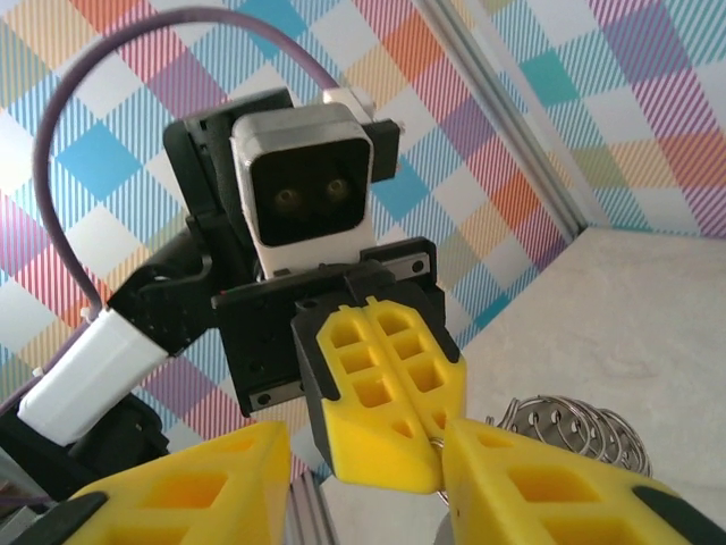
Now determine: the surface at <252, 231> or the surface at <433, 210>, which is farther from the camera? The surface at <433, 210>.
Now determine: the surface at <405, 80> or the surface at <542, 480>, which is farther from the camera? The surface at <405, 80>.
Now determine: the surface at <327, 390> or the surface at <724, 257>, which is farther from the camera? The surface at <724, 257>.
